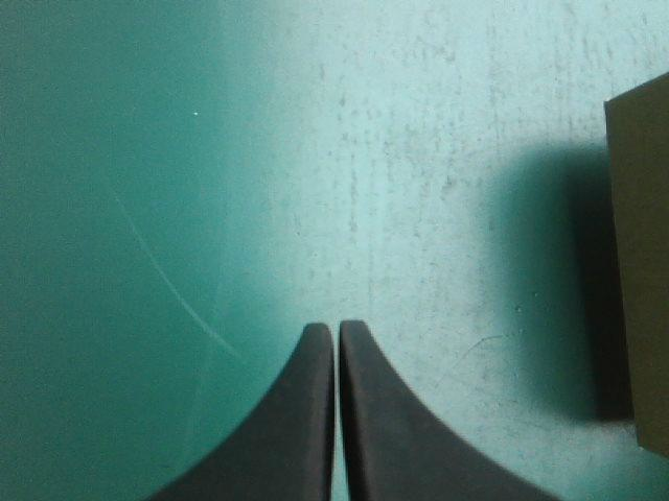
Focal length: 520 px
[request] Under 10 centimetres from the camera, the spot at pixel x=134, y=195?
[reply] No.
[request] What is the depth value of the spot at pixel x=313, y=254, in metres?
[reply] 0.274 metres.
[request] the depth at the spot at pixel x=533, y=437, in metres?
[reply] 0.275 metres.
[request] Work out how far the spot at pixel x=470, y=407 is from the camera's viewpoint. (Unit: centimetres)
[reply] 27.2 centimetres.
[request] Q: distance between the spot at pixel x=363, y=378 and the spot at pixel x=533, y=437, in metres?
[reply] 0.227 metres.
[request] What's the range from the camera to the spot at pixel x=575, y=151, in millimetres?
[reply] 306 millimetres.
